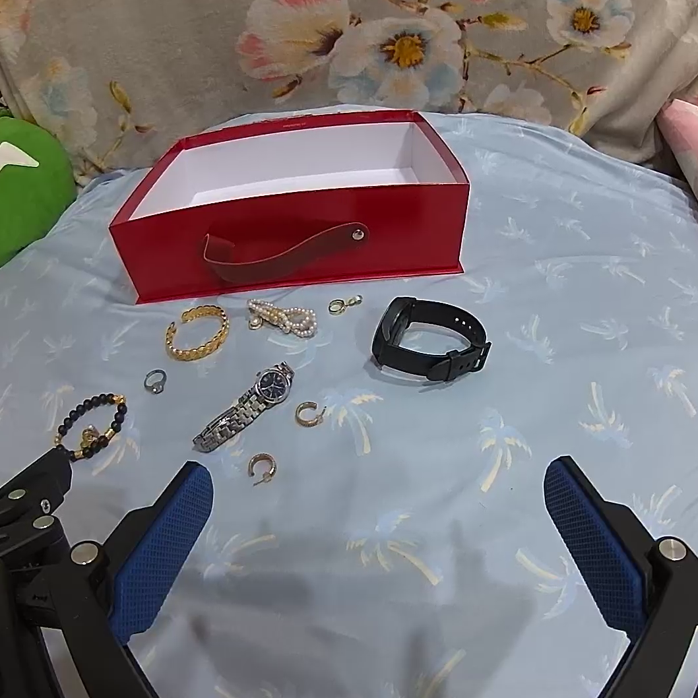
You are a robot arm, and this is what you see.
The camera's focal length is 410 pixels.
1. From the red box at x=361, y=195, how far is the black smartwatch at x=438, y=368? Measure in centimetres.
about 15.3 cm
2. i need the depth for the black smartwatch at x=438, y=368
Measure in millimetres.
about 275 mm
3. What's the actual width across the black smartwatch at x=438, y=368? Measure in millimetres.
about 81 mm
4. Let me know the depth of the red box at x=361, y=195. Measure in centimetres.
about 31.5 cm
